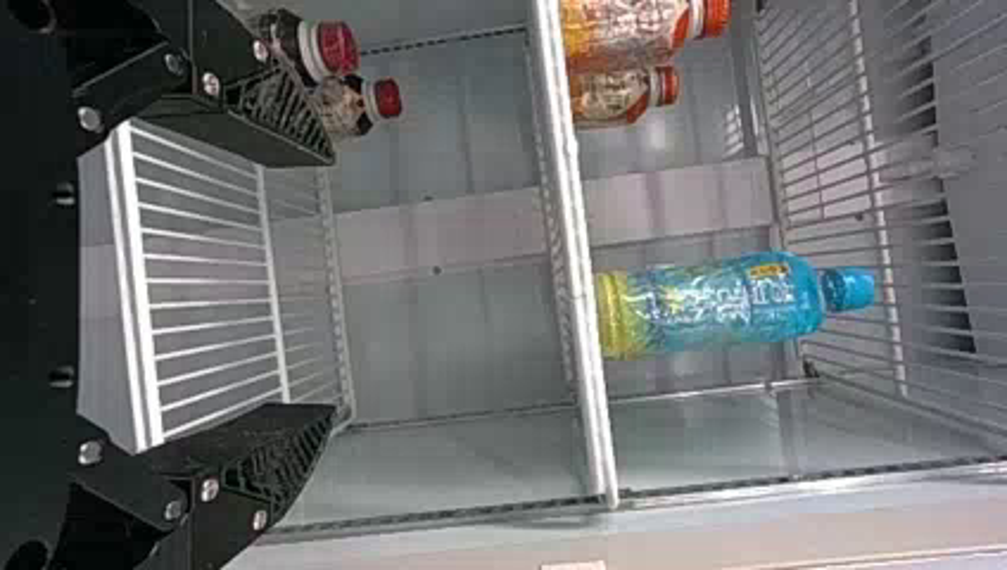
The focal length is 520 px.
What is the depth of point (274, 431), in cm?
14.6
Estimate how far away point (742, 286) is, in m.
0.354
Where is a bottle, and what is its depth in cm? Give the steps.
Position in the image: (756, 298)
Edges: (730, 259), (741, 341)
Span in the image = √((741 − 730)² + (341 − 259)²) = 83 px
True span ≈ 5.9 cm
Depth = focal length × true span ÷ span in the image = 520 × 5.9 ÷ 83 = 37.0 cm
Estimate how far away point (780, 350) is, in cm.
63.6
